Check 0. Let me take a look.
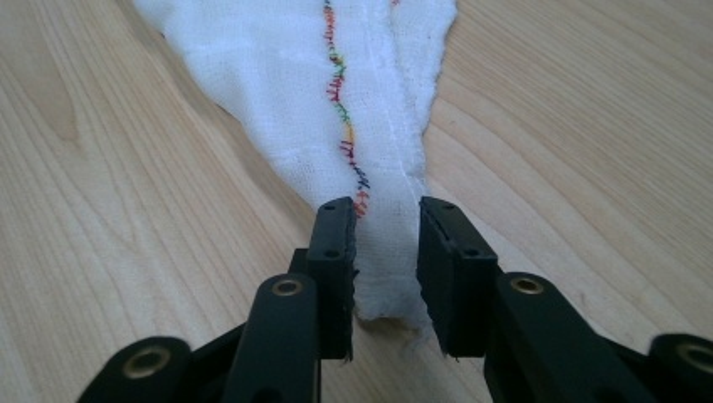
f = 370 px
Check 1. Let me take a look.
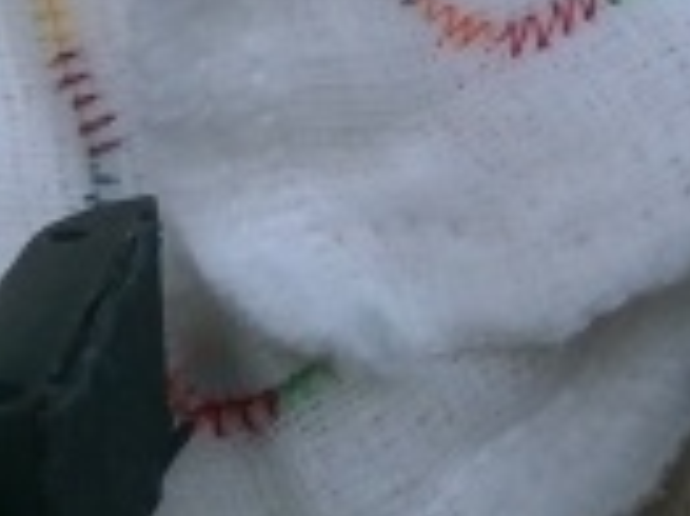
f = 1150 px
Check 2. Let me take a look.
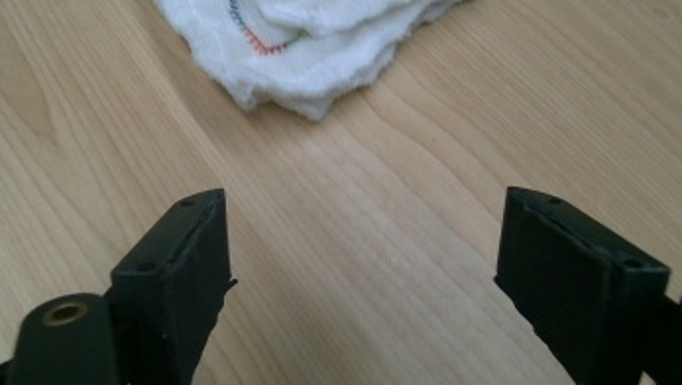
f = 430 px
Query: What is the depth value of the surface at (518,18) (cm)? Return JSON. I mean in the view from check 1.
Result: {"result_cm": 10.7}
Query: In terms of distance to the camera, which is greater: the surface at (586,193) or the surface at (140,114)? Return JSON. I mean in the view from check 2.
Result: {"result": "surface at (586,193)"}
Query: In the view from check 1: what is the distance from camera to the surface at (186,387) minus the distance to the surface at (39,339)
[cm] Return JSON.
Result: {"result_cm": 2.3}
